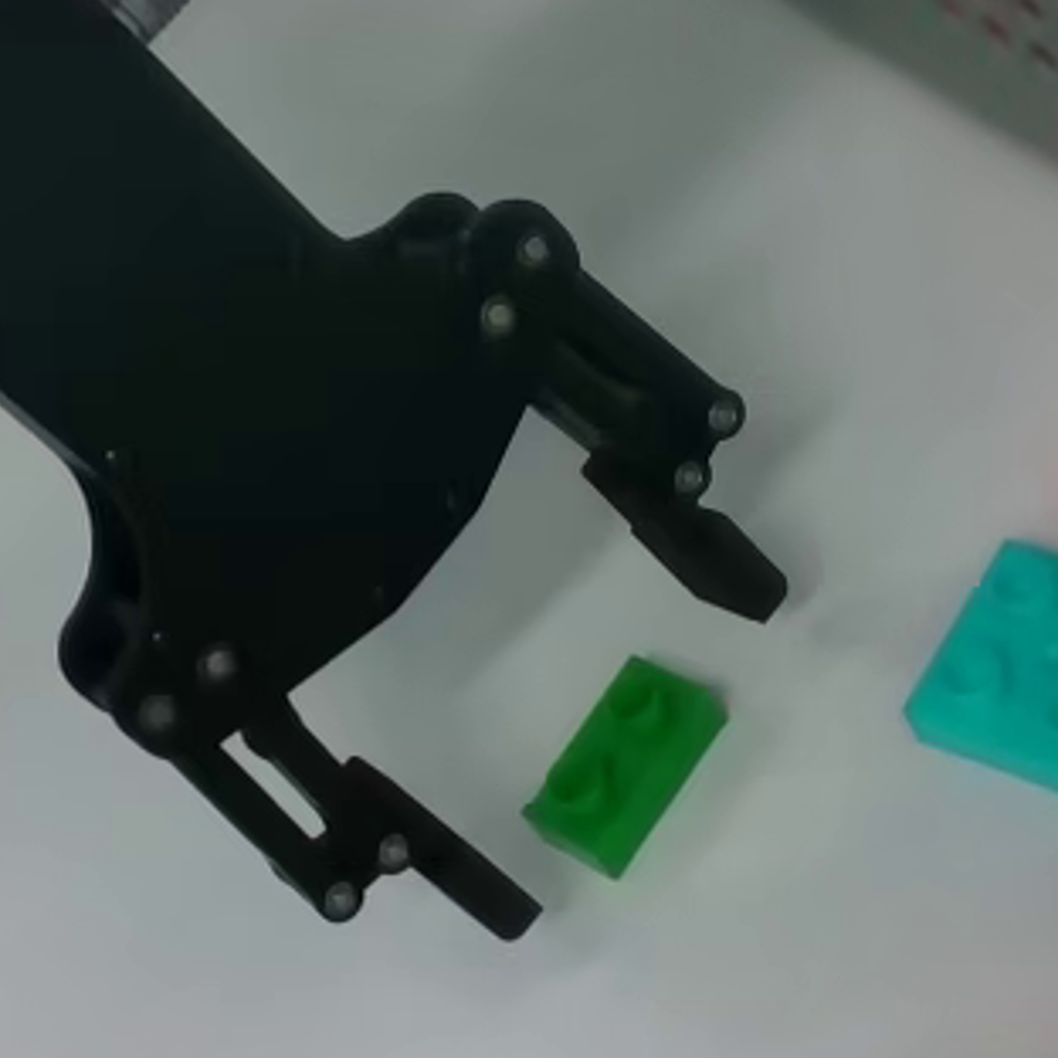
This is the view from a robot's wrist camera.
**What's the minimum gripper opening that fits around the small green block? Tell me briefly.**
1.7 cm or so.

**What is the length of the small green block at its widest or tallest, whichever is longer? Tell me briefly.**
Maybe 3.2 cm.

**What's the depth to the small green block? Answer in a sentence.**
It's about 31.1 cm away.

